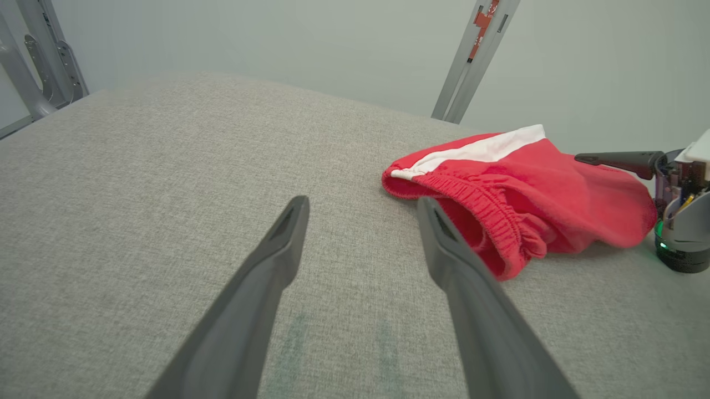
The spot at pixel (x=277, y=243) appears at a camera distance of 3.2 in.
Between the spot at pixel (x=400, y=292) and the spot at pixel (x=293, y=185), the one that comes first in depth is the spot at pixel (x=400, y=292).
Along the camera's viewing axis, the spot at pixel (x=222, y=361) is 2.2 in out.
From the spot at pixel (x=277, y=243) to the spot at pixel (x=293, y=185) it is 5.7 in.
The distance from the camera to the spot at pixel (x=449, y=184) is 7.4 in.
The range from the camera to the spot at pixel (x=381, y=311) is 6.4 in.
Relative to the camera, the spot at pixel (x=136, y=294) sits at a depth of 5.7 in.
Going straight from the spot at pixel (x=222, y=361) to the spot at pixel (x=449, y=184) covers 6.6 in.
